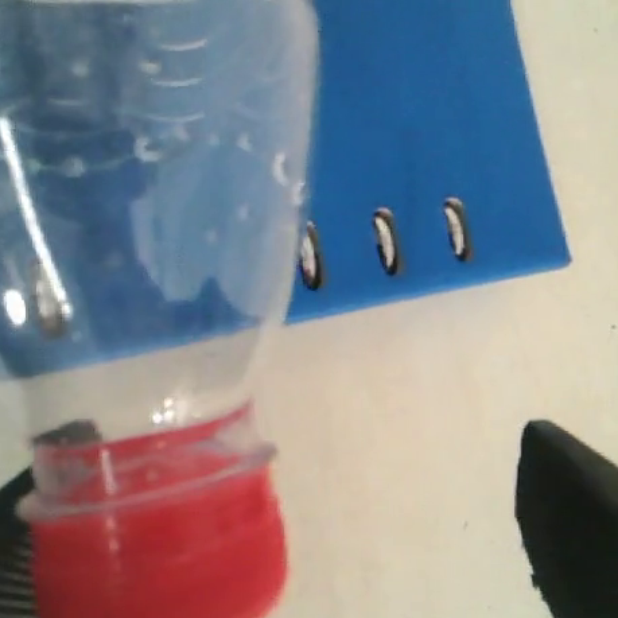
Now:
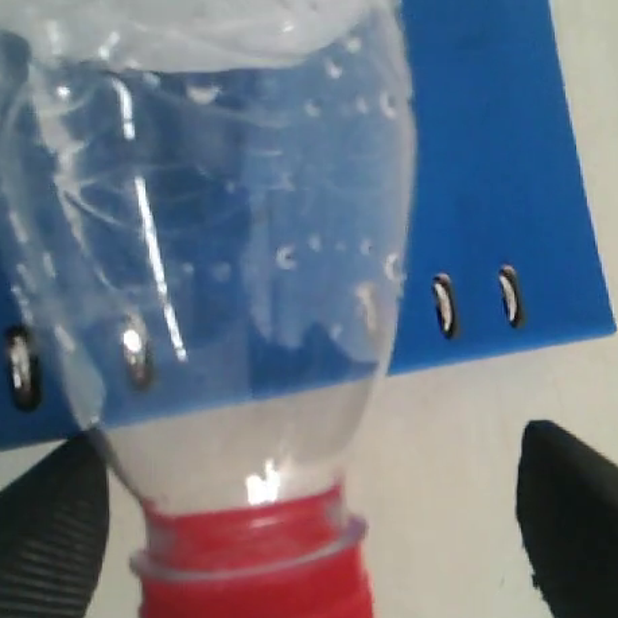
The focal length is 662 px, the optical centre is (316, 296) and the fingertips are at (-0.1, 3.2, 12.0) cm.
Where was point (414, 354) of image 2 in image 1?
[353, 293]
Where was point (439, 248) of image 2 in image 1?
[376, 182]
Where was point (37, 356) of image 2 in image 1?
out of view
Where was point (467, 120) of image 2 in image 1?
[404, 46]
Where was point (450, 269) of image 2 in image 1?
[391, 204]
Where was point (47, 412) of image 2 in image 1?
out of view
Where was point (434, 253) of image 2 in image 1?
[370, 188]
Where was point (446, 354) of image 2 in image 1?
[389, 292]
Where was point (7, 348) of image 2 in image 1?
out of view
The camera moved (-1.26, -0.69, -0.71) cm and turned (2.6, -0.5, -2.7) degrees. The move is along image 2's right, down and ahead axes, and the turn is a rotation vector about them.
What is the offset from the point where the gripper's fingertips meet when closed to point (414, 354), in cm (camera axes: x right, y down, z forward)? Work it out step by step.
Same point in image 1: (353, 293)
Lens distortion: small
With the camera's turn undone = (353, 293) rotated by (-2.6, 0.5, 2.7) degrees = (358, 325)
Disparity in x = 358 - 414 = -56 px
Pixels from centre = 358 - 316 = 42 px
Depth = (focal length × move right - pixels from centre × move ahead) / disparity = (662 × (-1.26) - 42 × (-0.71)) / (-56) = (-834.12 - (-29.82)) / (-56) = -804.3 / (-56) = 14.4 cm
Right of the camera = (x - centre x) × depth / focal length = (414 - 316) × 14.4 / 662 = 2.1 cm
Down from the camera = (y - centre y) × depth / focal length = (354 - 296) × 14.4 / 662 = 1.3 cm
From the fingertips = (right, down, depth) - fingertips = (2.1, 1.3, 14.4) - (-0.1, 3.2, 12.0) = (2.2, -1.9, 2.4) cm
Between the fingers? no
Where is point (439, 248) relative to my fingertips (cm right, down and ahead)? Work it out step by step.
Same point in image 1: (376, 182)
Lens distortion: small
With the camera's turn undone = (376, 182) rotated by (-2.6, 0.5, 2.7) degrees = (386, 216)
Disparity in x = 386 - 439 = -53 px
Pixels from centre = 386 - 316 = 70 px
Depth = (focal length × move right - pixels from centre × move ahead) / disparity = (662 × (-1.26) - 70 × (-0.71)) / (-53) = (-834.12 - (-49.7)) / (-53) = -784.42 / (-53) = 14.8 cm
Right of the camera = (x - centre x) × depth / focal length = (439 - 316) × 14.8 / 662 = 2.7 cm
Down from the camera = (y - centre y) × depth / focal length = (248 - 296) × 14.8 / 662 = -1.1 cm
From the fingertips = (right, down, depth) - fingertips = (2.7, -1.1, 14.8) - (-0.1, 3.2, 12.0) = (2.8, -4.3, 2.8) cm
Between the fingers? no
